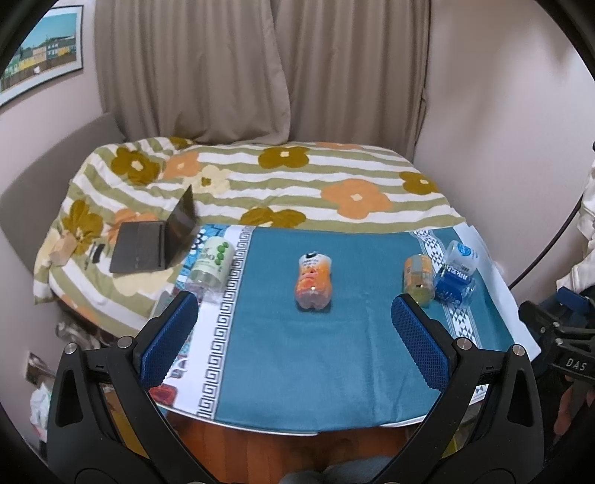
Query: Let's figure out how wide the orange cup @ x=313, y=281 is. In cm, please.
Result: 6 centimetres
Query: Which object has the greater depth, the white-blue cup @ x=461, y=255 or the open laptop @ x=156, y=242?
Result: The open laptop
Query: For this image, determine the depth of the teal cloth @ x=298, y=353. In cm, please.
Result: 31 centimetres
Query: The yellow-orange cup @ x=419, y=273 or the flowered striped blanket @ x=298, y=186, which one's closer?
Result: The yellow-orange cup
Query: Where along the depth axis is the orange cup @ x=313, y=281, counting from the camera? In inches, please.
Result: 14 inches
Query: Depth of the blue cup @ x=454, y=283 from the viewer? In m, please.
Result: 0.34 metres
